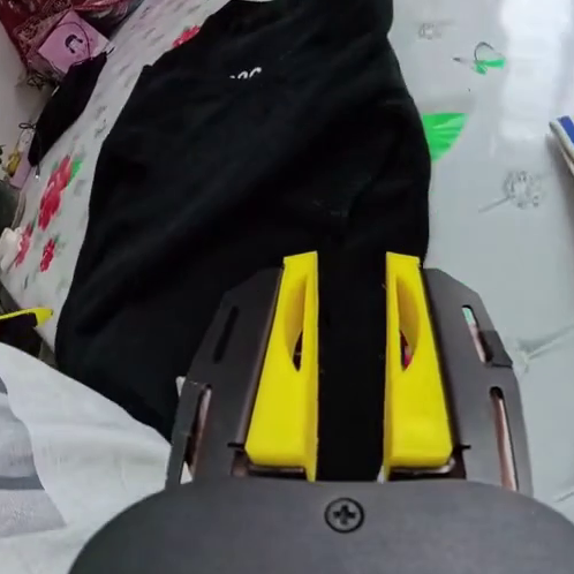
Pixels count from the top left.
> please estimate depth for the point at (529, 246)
21.9 centimetres or so.
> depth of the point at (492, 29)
Depth: 26.3 centimetres.
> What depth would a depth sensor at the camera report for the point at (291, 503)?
Looks like 5.0 centimetres.
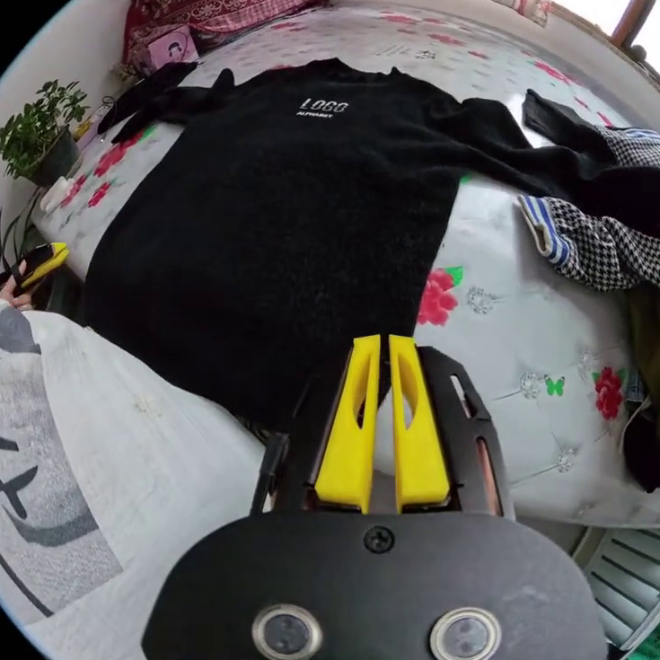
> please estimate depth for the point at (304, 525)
4.6 centimetres or so.
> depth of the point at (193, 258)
Depth: 33.9 centimetres.
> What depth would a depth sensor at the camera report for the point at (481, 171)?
Looks like 34.8 centimetres.
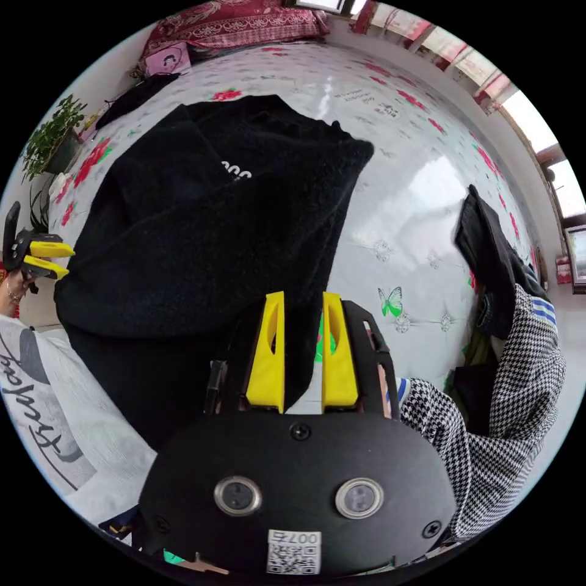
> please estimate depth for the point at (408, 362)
26.6 centimetres or so.
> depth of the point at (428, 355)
Depth: 27.1 centimetres.
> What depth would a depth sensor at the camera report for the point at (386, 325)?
Looks like 26.2 centimetres.
